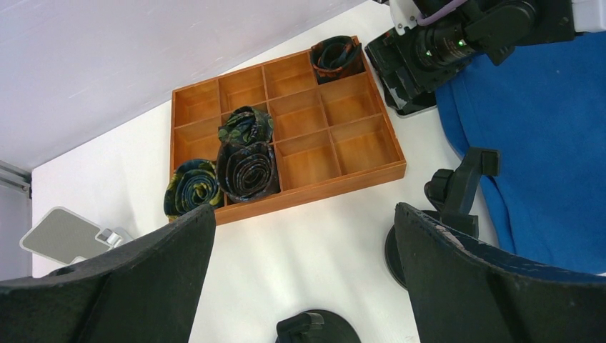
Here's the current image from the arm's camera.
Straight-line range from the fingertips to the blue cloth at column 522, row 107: 42.1 cm.
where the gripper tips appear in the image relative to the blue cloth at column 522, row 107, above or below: Below.
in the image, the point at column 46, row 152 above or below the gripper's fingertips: Above.
